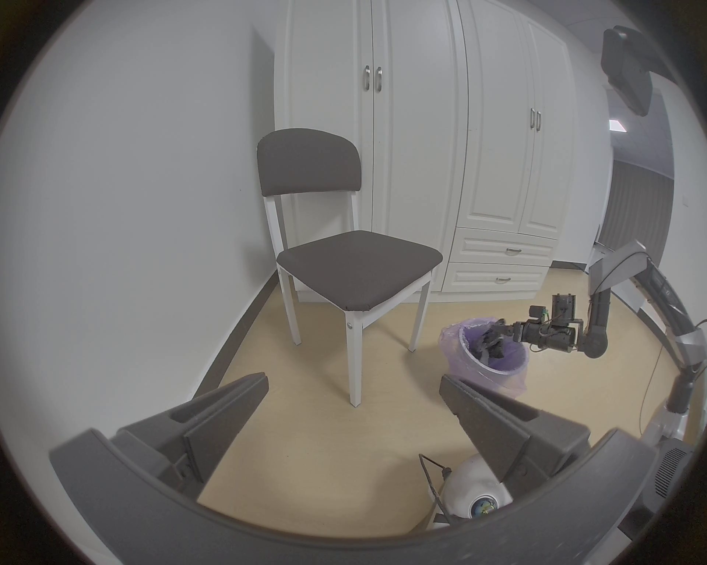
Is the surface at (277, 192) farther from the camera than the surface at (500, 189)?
Nope
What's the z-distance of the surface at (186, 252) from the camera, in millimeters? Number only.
490
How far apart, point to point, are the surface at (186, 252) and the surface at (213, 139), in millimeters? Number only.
461
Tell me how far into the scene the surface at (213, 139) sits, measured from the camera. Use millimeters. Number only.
520
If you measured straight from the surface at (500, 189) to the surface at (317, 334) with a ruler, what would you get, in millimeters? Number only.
1110
